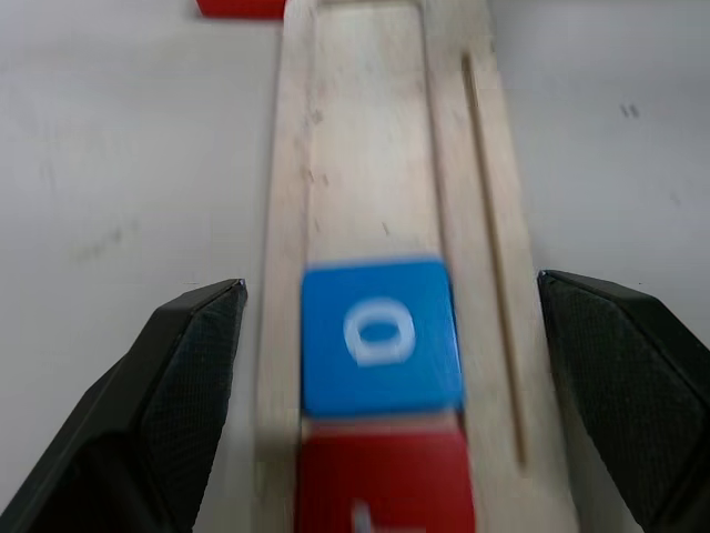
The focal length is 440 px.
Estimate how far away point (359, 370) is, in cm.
8.8
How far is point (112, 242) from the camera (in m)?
0.117
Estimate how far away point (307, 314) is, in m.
0.094
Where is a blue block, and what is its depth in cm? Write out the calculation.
Pixel: (381, 347)
Edge pixels: (303, 342), (454, 333)
Size in the image = √((454 − 303)² + (342 − 333)²) = 151 px
Real size ≈ 3.1 cm
Depth = focal length × real size ÷ size in the image = 440 × 3.1 ÷ 151 = 9.0 cm
